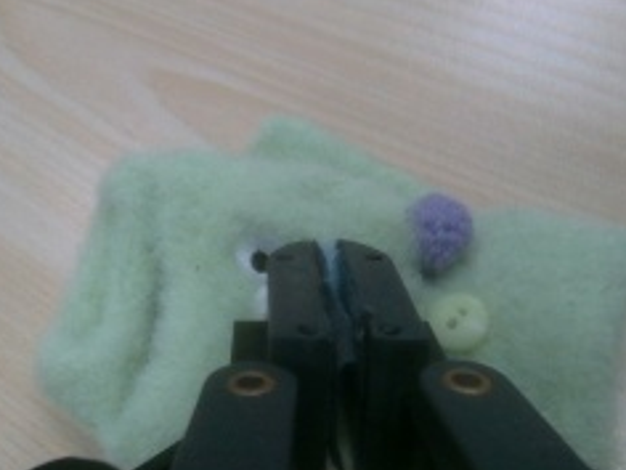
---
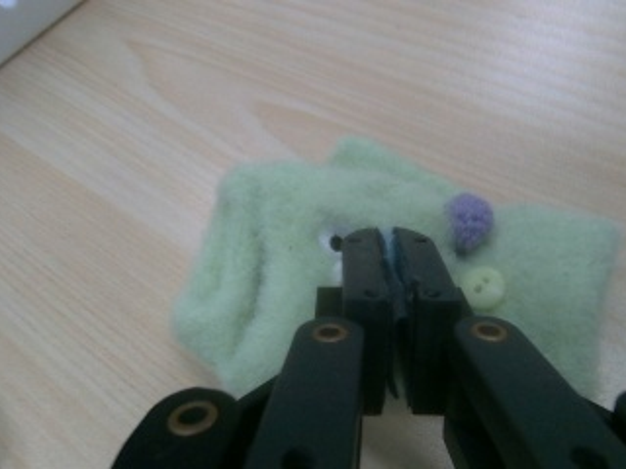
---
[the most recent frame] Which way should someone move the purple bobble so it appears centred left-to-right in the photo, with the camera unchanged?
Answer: left
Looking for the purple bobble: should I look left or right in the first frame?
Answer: right
